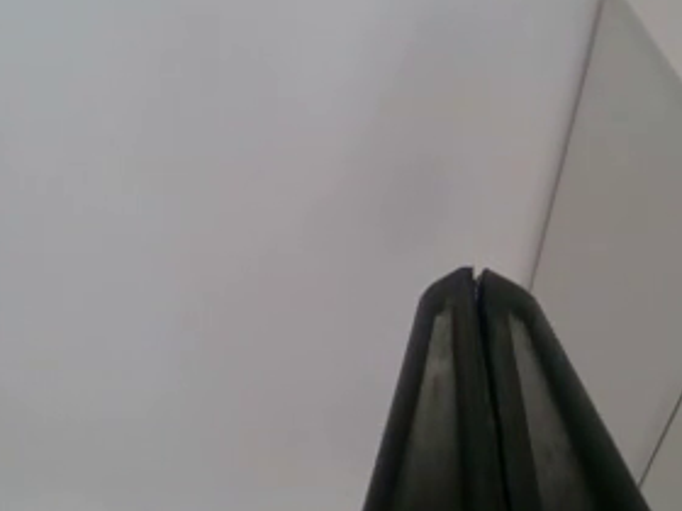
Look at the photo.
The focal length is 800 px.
Relative to the camera, the spot at pixel (47, 392) sits at a depth of 54.9 cm.
Checking the spot at pixel (322, 461) against the spot at pixel (442, 137), the farther from the camera turns out to be the spot at pixel (322, 461).
The picture puts the spot at pixel (127, 480) at a depth of 60.3 cm.
